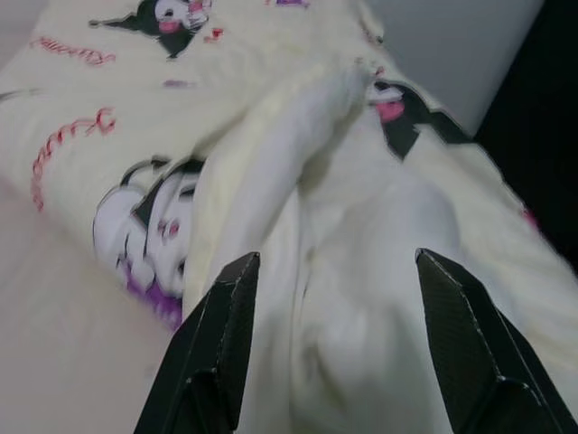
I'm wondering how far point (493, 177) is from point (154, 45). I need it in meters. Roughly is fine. 0.54 m
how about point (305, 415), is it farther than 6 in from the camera yes
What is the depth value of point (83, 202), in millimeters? 310 mm
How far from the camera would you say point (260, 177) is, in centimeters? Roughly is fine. 23 cm
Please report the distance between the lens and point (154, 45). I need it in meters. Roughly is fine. 0.59 m
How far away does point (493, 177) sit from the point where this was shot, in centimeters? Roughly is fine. 40 cm
